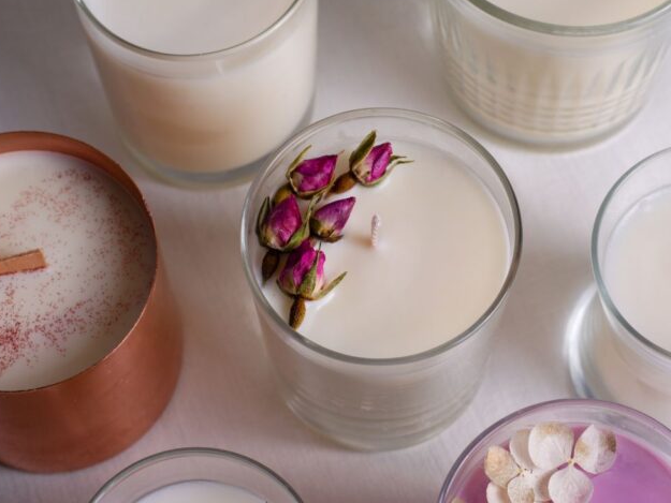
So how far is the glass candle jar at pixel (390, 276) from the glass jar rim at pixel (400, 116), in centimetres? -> 5.1 centimetres.
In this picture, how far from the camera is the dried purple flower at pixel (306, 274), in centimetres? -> 54.6 centimetres.
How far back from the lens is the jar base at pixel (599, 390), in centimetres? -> 58.8 centimetres.
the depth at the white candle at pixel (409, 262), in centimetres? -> 55.9 centimetres.
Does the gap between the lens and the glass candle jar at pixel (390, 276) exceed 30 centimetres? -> Yes.
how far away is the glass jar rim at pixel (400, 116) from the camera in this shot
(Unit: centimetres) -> 57.5 centimetres.
